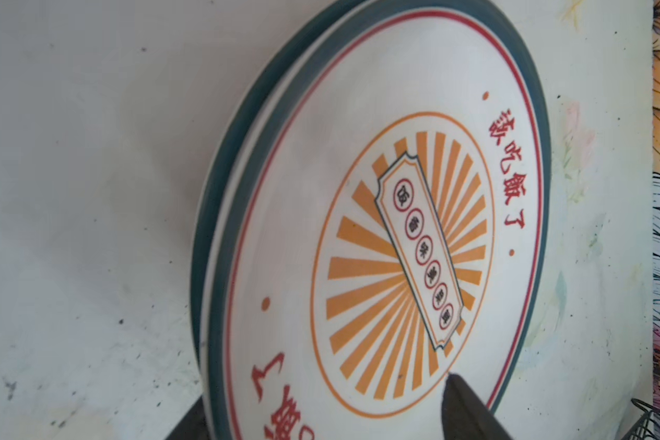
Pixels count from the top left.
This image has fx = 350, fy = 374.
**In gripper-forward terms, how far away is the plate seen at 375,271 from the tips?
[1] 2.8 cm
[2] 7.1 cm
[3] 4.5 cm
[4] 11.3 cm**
[3]

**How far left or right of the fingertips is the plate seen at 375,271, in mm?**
right by 14 mm

